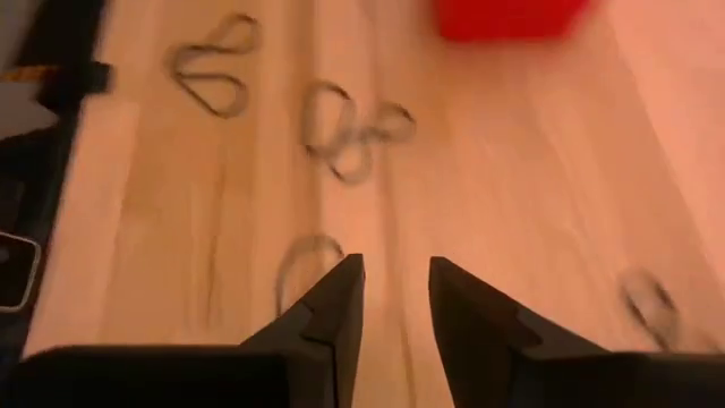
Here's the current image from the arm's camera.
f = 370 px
Operator: In this picture, how far from the camera is the red basket at pixel <510, 17> (meters)?
Robot: 0.268
Operator: In this picture, how far from the camera is the spot at <470, 154> (meters)?
Robot: 0.252
Operator: In this picture, how far from the camera is the spot at <448, 68> (meters)?
Robot: 0.279
Operator: In this picture, how far from the camera is the spot at <36, 234> (meters)?
Robot: 0.237
